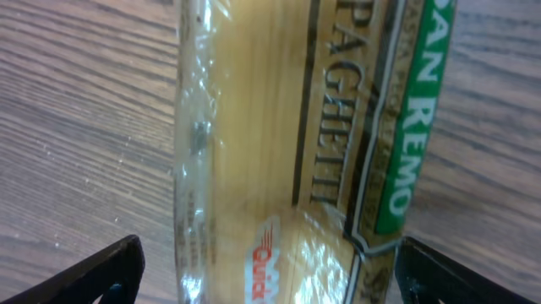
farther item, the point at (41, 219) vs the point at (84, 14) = the point at (41, 219)
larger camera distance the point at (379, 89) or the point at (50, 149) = the point at (50, 149)
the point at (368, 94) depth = 6.1 centimeters
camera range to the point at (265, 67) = 6.2 centimeters
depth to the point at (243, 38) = 6.1 centimeters
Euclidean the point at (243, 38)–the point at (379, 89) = 3.2 centimeters
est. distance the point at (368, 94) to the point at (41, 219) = 20.4 centimeters
